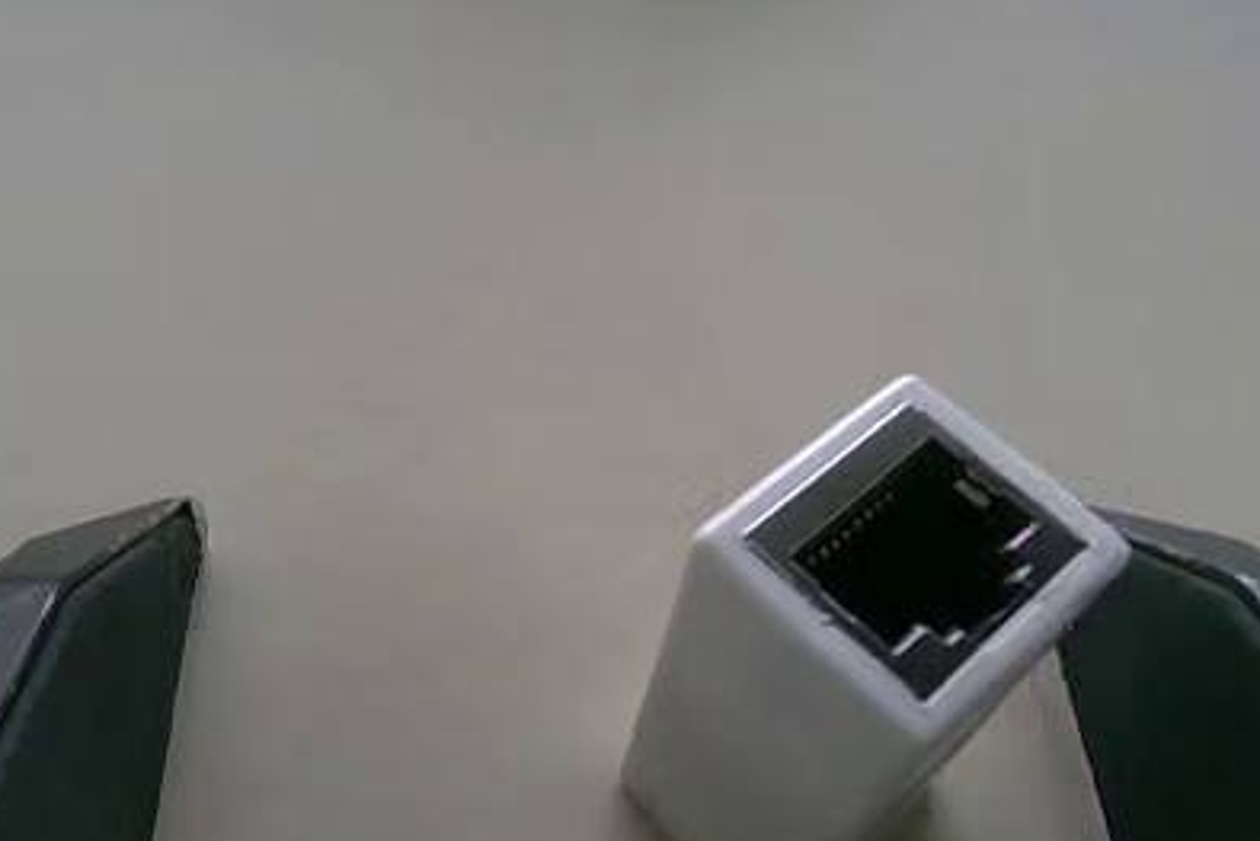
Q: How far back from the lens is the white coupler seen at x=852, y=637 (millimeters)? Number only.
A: 74
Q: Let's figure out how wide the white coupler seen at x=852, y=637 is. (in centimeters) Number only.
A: 2
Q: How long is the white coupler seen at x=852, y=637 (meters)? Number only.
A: 0.04
